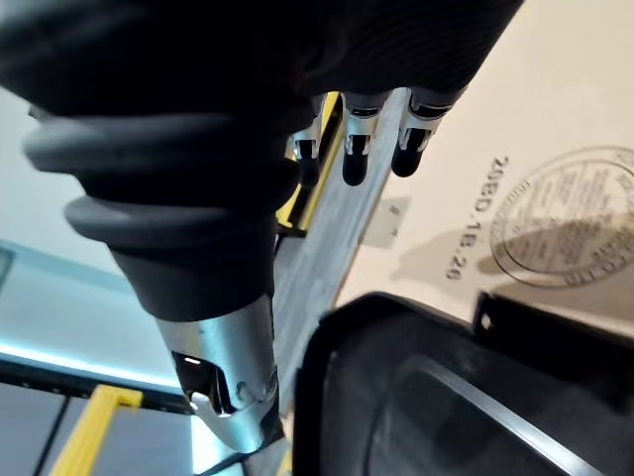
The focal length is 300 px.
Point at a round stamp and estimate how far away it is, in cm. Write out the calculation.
Location: (555, 212)
Edge pixels: (561, 156), (561, 288)
Apparent span = 288 − 156 = 132 px
Real span ≈ 5.9 cm
Distance = focal length × real span ÷ apparent span = 300 × 5.9 ÷ 132 = 13.4 cm
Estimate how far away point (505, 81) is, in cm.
16.9
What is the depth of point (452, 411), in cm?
14.1
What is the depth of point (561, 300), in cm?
11.8
